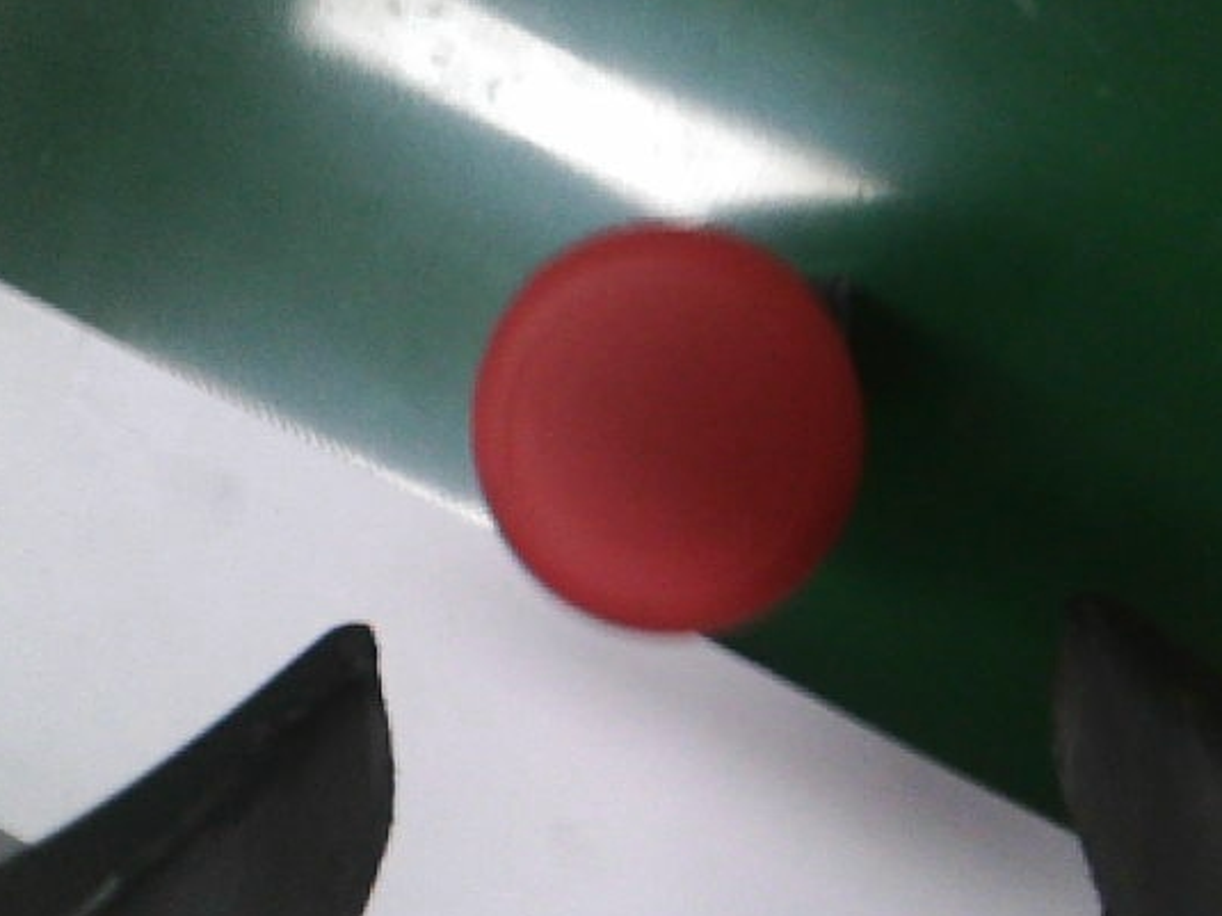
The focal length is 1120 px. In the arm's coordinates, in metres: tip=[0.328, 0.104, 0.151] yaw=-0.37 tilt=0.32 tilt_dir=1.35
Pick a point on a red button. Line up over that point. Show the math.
Red button: pixel (668, 419)
Where the gripper would land: (756, 568)
Gap right in the picture ≈ -0.004 m
Gap up in the picture ≈ 0.031 m
Picture right, in the arm's axes = (cos(yaw), sin(yaw)) = (cos(-0.37), sin(-0.37)) = (0.932, -0.362)
Picture up, in the arm's axes = (-sin(yaw), cos(yaw)) = (0.362, 0.932)
Move = gap right × picture right + gap up × picture up = -0.004 × (0.932, -0.362) + 0.031 × (0.362, 0.932) = (0.007, 0.030) m
Goal = tip + move = (0.328, 0.104) + (0.007, 0.030) = (0.335, 0.134) m
Distance to move = √(0.007² + 0.030²) = 0.031 m
Already lined up (within 0.02 m)? 0.031 ≥ 0.02, so no
